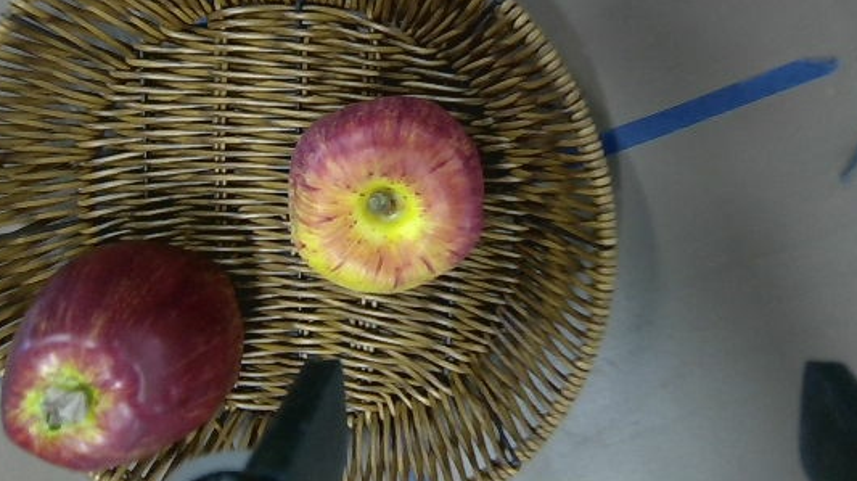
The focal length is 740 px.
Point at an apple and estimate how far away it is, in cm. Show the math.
Location: (385, 169)
Edges: (386, 97), (386, 291)
Apparent span = 291 − 97 = 194 px
Real span ≈ 6.4 cm
Depth = focal length × real span / apparent span = 740 × 6.4 / 194 = 24.4 cm
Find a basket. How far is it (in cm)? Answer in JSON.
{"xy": [153, 79], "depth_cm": 29.2}
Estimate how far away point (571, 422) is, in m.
0.33
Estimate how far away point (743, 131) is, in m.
0.30
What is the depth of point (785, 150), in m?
0.30
